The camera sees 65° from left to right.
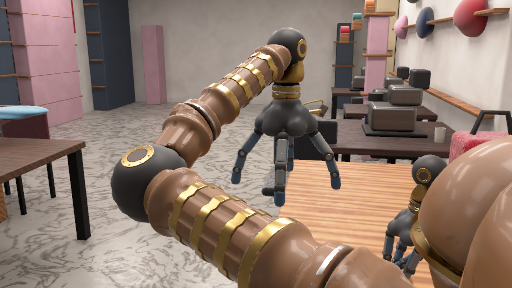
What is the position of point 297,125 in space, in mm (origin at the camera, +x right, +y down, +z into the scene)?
(82, -37, 800)

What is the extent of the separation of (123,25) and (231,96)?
9338mm

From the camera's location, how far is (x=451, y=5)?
383.8 centimetres

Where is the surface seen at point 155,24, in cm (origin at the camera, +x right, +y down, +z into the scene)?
(-236.3, -281.0, 952.1)

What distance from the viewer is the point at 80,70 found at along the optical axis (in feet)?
27.078

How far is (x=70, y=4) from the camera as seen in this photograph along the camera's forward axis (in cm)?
735.4

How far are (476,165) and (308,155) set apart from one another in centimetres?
259.2

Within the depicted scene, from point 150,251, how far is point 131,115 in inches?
225.00

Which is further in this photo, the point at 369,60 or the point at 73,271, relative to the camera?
the point at 369,60

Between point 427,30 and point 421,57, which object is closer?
point 427,30

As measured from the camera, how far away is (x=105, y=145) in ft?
18.864

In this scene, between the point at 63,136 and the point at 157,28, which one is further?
the point at 157,28

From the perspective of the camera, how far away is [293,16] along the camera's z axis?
29.426 ft

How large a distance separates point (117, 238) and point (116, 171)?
2712 mm

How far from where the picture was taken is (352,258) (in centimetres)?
33.8

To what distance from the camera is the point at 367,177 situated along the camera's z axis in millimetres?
2087

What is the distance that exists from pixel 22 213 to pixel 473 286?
153.15 inches

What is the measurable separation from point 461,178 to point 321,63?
30.057 ft

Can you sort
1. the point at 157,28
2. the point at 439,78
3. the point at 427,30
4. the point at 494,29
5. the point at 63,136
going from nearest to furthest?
the point at 494,29 → the point at 439,78 → the point at 427,30 → the point at 63,136 → the point at 157,28

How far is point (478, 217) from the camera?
0.713ft

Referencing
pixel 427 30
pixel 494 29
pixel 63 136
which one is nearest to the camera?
pixel 494 29

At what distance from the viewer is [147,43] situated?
918.0cm

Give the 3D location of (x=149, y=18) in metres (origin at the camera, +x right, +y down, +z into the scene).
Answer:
(-2.502, -2.948, 9.510)
